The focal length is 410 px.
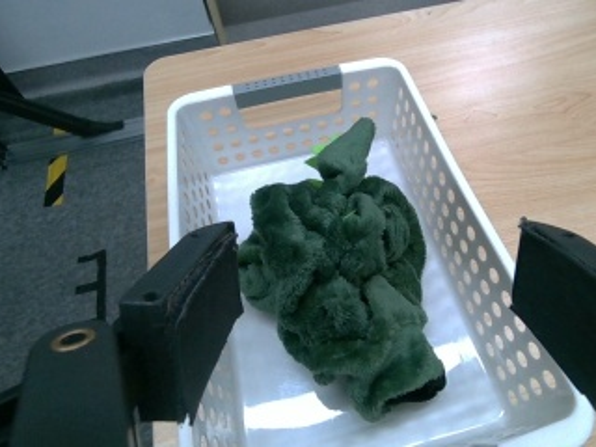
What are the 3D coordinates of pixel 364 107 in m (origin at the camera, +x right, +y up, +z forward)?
(0.053, 0.092, 0.316)

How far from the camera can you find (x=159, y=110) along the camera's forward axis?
0.40 metres

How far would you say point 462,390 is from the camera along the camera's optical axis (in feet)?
0.77

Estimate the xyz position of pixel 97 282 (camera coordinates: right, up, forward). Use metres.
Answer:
(-0.466, -0.138, 0.991)

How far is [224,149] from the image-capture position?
32.7cm

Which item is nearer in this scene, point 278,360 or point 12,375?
point 278,360

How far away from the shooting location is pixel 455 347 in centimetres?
24.8

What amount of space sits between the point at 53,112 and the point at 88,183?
0.698 ft

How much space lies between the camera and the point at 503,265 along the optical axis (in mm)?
199

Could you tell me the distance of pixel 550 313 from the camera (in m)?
0.08

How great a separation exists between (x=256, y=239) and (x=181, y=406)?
188 millimetres

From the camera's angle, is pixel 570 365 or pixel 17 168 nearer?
pixel 570 365

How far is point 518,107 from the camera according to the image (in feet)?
1.17

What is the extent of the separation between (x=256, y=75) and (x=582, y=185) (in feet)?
1.04

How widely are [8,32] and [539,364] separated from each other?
154.9 cm

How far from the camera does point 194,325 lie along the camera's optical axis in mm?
76

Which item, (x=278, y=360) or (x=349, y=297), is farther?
(x=278, y=360)
